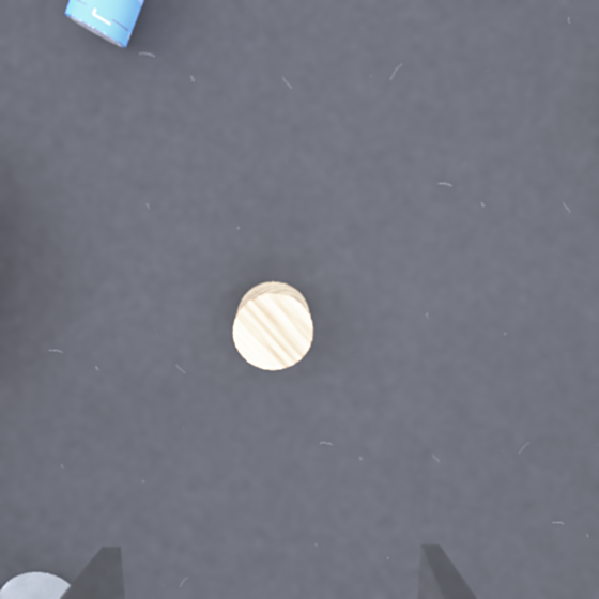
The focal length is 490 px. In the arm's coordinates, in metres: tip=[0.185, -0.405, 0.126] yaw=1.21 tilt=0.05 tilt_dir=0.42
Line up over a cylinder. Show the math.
Cylinder: pixel (273, 326)
Where the gripper would land: (273, 363)
Gap right in the image ≈ 0.000 m
Gap up in the image ≈ 0.019 m
Image right, in the arm's axes = (cos(yaw), sin(yaw)) = (cos(1.21), sin(1.21)) = (0.353, 0.936)
Image up, in the arm's axes = (-sin(yaw), cos(yaw)) = (-0.936, 0.353)
Move = gap right · image right + gap up · image up = 0.000 · (0.353, 0.936) + 0.019 · (-0.936, 0.353) = (-0.018, 0.007) m
Target = tip + move = (0.185, -0.405) + (-0.018, 0.007) = (0.167, -0.398) m
Length of the move = √((-0.018)² + 0.007²) = 0.019 m
Lined up to begin with (within 0.02 m)? 0.019 < 0.02, so yes
